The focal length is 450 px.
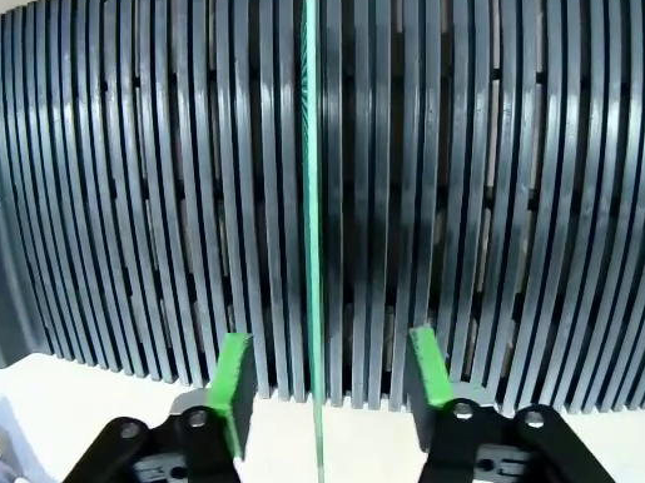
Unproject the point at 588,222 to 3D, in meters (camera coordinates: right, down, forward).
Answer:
(0.093, -0.006, 0.141)

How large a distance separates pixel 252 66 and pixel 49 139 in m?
0.097

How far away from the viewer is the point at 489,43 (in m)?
0.129

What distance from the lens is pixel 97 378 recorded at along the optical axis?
0.234m

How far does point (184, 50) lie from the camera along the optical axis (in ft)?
0.484

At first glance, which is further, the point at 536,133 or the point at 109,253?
the point at 109,253

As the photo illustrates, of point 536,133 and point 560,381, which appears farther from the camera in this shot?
point 560,381

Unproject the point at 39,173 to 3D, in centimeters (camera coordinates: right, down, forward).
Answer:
(-12.7, -3.0, 17.5)

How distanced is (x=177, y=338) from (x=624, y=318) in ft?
0.616

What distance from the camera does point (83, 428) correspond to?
0.845 feet

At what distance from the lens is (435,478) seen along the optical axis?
8.1cm

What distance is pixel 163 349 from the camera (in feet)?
0.630

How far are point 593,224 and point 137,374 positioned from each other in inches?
8.19

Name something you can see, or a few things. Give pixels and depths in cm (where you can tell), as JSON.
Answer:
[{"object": "PCB", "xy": [312, 173]}, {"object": "black slotted rack", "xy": [534, 173], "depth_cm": 14.4}]

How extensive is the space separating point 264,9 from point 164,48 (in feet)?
0.132

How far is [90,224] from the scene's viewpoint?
0.180m

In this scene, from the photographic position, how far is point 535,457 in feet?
0.287

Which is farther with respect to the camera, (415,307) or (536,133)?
(415,307)
